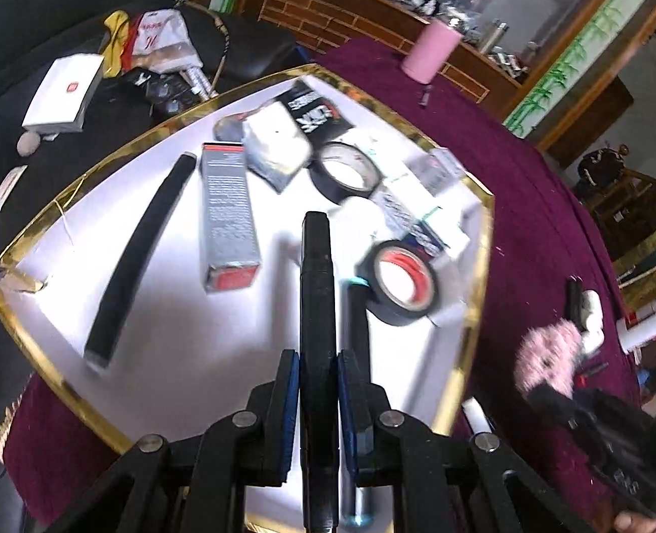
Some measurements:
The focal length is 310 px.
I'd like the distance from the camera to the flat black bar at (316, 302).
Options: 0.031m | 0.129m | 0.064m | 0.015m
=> 0.129m
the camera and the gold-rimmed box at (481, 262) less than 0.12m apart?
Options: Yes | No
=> No
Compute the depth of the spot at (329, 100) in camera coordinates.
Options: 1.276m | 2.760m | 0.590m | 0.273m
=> 0.273m
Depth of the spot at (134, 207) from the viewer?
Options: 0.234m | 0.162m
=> 0.162m
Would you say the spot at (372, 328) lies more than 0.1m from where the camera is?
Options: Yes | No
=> Yes
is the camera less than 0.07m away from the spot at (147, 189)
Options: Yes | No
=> No
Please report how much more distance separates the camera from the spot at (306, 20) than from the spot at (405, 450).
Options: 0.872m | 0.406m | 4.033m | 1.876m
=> 0.872m
